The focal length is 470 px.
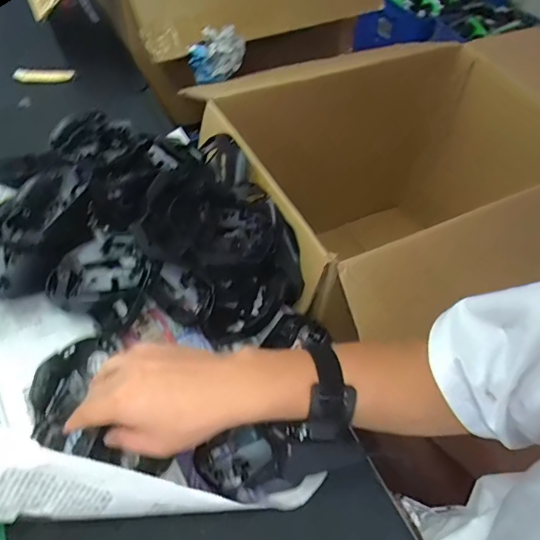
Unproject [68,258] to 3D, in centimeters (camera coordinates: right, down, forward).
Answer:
(-20.5, -1.2, 47.5)

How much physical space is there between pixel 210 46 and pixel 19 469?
0.73 meters

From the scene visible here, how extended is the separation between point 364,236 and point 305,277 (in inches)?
32.24

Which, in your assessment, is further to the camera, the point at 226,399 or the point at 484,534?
the point at 484,534

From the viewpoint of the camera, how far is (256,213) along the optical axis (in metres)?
0.51

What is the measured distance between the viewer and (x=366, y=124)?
123.3 cm

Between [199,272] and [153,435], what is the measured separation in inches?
6.70

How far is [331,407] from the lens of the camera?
0.35 metres

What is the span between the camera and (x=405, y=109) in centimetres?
107.5

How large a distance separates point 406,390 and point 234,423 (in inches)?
5.34

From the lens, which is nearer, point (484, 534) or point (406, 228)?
point (484, 534)

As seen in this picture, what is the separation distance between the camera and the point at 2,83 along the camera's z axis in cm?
76.3

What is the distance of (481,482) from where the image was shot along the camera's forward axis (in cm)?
48.2

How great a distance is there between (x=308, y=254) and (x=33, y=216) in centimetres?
30.2

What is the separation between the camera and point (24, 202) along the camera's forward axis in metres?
0.49

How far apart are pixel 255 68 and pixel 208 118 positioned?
753 millimetres

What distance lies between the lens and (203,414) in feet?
1.13

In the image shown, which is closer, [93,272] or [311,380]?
[311,380]

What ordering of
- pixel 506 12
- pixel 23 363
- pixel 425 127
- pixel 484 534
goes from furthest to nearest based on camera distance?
pixel 506 12, pixel 425 127, pixel 23 363, pixel 484 534

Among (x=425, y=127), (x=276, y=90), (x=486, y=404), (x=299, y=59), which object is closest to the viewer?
(x=486, y=404)

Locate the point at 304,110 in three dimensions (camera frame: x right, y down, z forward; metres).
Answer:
(0.101, -0.467, 1.367)

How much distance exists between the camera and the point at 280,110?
141.8cm

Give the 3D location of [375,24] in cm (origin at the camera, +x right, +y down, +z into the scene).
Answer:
(47.1, -109.2, 208.2)
